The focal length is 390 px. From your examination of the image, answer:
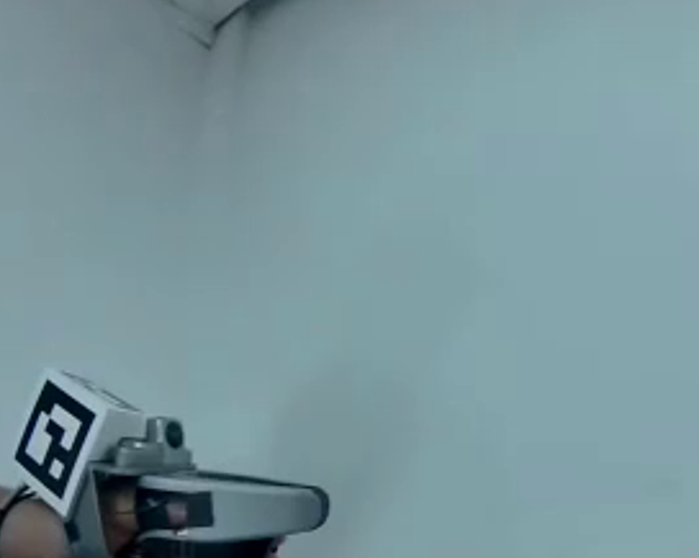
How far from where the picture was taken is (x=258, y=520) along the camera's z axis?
195 millimetres

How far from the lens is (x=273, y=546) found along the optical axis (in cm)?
21.0

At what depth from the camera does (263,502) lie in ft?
0.647

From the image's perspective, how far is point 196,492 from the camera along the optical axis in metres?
0.193

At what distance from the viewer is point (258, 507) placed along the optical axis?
0.196 m
